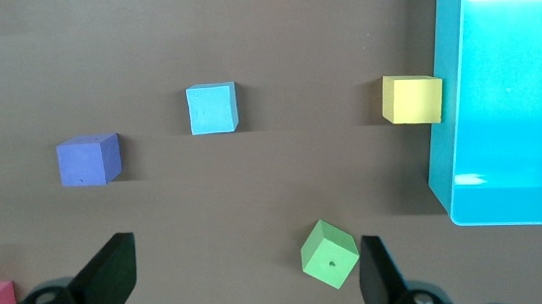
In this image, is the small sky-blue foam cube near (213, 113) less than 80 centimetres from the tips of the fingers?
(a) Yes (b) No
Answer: (a)
